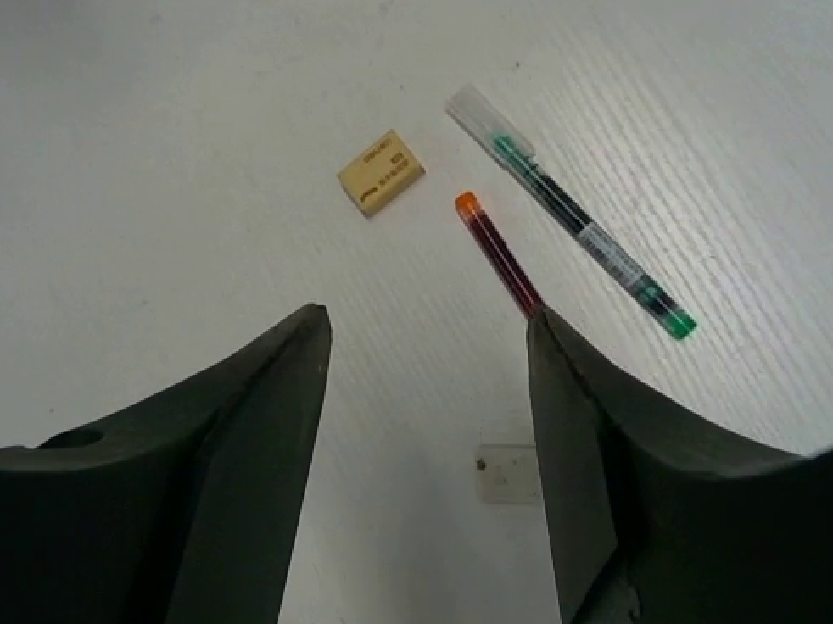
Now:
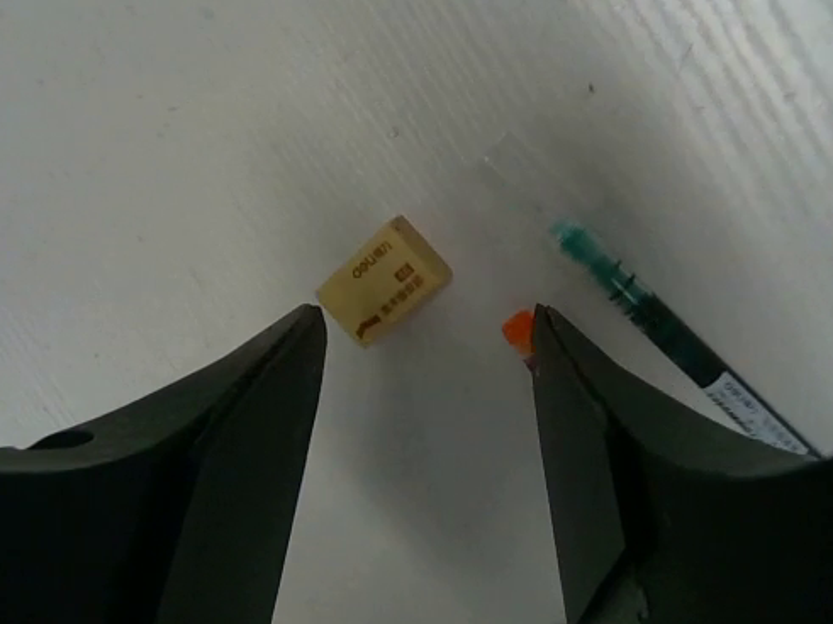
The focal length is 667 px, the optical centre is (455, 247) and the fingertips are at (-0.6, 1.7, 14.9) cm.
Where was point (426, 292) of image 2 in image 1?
[409, 172]
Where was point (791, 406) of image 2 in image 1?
[631, 247]
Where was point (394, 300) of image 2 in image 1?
[388, 176]
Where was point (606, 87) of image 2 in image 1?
[526, 64]
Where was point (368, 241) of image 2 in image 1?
[376, 140]
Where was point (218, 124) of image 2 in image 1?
[289, 82]
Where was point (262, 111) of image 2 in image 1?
[319, 75]
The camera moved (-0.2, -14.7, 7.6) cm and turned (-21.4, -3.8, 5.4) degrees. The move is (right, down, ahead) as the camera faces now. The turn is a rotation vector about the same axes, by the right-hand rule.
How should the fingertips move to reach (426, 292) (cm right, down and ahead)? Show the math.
Match in image 1: (409, 172)
Lens distortion: small
Corrected for the turn = (409, 172) rotated by (21.4, 3.8, -5.4) degrees = (430, -101)
Shift in y = -101 - 292 = -393 px
Pixels from centre = -101 - 247 = -348 px
Depth = (focal length × move down - pixels from centre × move ahead) / shift = (667 × (-14.7) - (-348) × 7.6) / (-393) = (-9804.9 - (-2644.8)) / (-393) = -7160.1 / (-393) = 18.2 cm
Right of the camera = (x - centre x) × depth / focal length = (426 - 455) × 18.2 / 667 = -0.8 cm
Down from the camera = (y - centre y) × depth / focal length = (292 - 247) × 18.2 / 667 = 1.2 cm
Offset = (right, down, depth) - fingertips = (-0.8, 1.2, 18.2) - (-0.6, 1.7, 14.9) = (-0.2, -0.5, 3.3) cm
Between the fingers? no
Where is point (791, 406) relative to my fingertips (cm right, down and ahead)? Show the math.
Match in image 1: (631, 247)
Lens distortion: small
Corrected for the turn = (631, 247) rotated by (21.4, 3.8, -5.4) degrees = (682, -38)
Shift in y = -38 - 406 = -444 px
Pixels from centre = -38 - 247 = -285 px
Depth = (focal length × move down - pixels from centre × move ahead) / shift = (667 × (-14.7) - (-285) × 7.6) / (-444) = (-9804.9 - (-2166)) / (-444) = -7638.9 / (-444) = 17.2 cm
Right of the camera = (x - centre x) × depth / focal length = (791 - 455) × 17.2 / 667 = 8.7 cm
Down from the camera = (y - centre y) × depth / focal length = (406 - 247) × 17.2 / 667 = 4.1 cm
Offset = (right, down, depth) - fingertips = (8.7, 4.1, 17.2) - (-0.6, 1.7, 14.9) = (9.3, 2.4, 2.3) cm
Between the fingers? no
